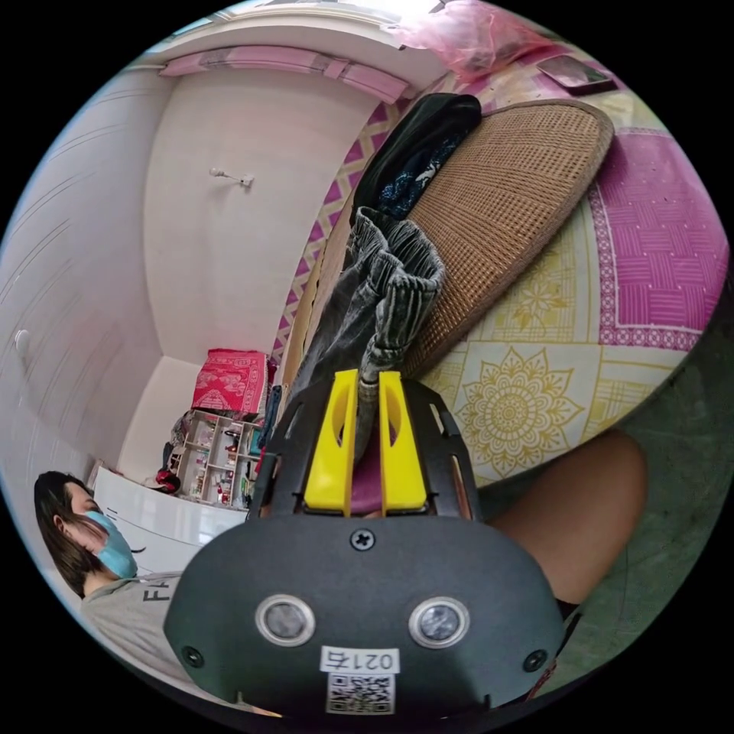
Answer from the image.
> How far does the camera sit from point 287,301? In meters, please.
3.05
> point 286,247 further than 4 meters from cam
No
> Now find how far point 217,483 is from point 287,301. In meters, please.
3.53
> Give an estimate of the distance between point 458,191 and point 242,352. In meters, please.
4.28
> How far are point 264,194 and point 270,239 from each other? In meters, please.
0.59
